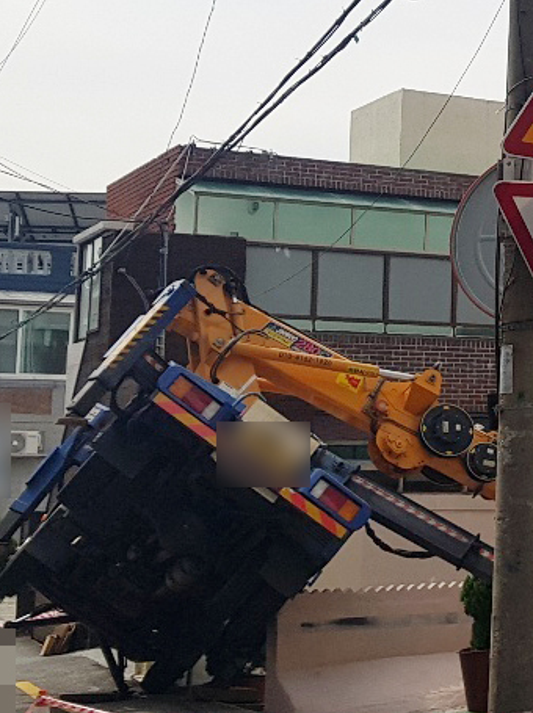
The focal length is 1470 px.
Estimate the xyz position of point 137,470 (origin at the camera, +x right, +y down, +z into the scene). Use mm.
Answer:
(-1131, 1000, 12822)

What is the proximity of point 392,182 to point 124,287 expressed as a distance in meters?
5.11

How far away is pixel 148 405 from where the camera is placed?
1270cm

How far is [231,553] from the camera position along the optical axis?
13427mm

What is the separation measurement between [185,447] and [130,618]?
2080 millimetres

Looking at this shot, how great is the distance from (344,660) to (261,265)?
9585 mm

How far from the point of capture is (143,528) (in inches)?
531

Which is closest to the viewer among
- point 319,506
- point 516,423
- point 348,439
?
point 516,423

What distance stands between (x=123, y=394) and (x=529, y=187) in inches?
282

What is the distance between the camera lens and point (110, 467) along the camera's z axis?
13.0 meters

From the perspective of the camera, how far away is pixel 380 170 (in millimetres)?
23909

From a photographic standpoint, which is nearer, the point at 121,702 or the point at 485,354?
the point at 121,702

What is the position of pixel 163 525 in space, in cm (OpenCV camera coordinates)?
(-91, 150, 1302)

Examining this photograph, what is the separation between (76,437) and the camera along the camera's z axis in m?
13.5

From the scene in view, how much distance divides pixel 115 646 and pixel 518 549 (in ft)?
25.1

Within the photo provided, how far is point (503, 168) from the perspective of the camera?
25.4 feet

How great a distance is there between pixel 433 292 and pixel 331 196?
2.22 meters

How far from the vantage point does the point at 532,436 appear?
737 cm

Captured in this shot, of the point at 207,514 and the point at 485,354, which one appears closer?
the point at 207,514

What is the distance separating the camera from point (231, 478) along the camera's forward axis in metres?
12.5

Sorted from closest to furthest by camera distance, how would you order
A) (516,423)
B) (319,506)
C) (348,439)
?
(516,423), (319,506), (348,439)

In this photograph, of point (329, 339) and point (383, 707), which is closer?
point (383, 707)

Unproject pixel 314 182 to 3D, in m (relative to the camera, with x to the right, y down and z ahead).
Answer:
(0.76, -2.76, 23.25)
